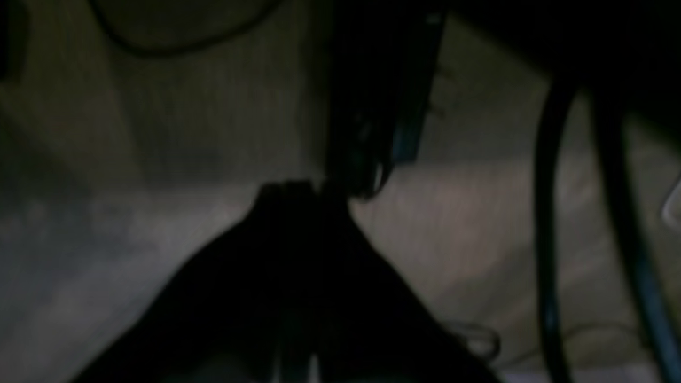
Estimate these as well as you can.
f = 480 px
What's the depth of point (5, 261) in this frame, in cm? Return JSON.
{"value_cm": 75.3}

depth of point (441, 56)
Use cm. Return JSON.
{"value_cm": 68.6}

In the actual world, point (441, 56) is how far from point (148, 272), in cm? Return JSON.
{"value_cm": 58.3}

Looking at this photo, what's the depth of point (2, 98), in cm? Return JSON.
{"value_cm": 59.6}

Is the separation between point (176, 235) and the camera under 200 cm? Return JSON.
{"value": true}

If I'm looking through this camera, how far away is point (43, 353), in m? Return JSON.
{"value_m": 0.910}

